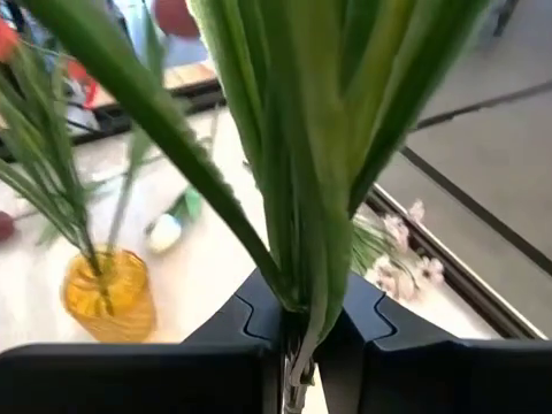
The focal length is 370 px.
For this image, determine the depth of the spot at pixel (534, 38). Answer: 3092 mm
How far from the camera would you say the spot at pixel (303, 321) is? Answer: 72 mm
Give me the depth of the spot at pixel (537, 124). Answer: 2224 mm
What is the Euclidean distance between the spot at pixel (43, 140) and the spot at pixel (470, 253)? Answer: 1622 mm
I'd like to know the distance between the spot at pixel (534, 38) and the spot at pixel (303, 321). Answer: 3971 mm
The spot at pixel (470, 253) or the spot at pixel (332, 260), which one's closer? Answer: the spot at pixel (332, 260)
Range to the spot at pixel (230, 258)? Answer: 442 mm
